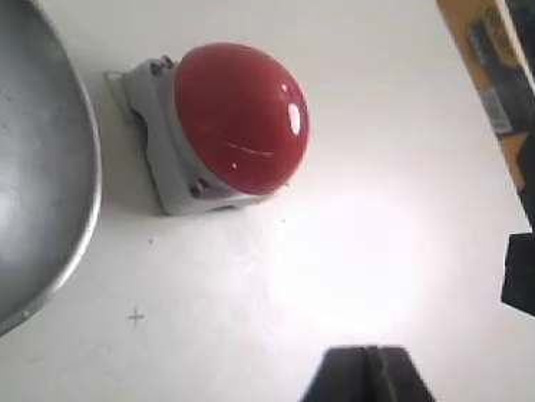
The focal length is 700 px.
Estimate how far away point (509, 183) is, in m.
0.895
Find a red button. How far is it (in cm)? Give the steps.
Position in the image: (243, 112)
Edges: (197, 49), (289, 178)
Size in pixels = √((289 − 197)² + (178 − 49)²) = 158 px
True size ≈ 8.5 cm
Depth = focal length × true size ÷ size in pixels = 700 × 8.5 ÷ 158 = 37.7 cm
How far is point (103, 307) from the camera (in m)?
0.340
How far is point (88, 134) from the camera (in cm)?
34.1
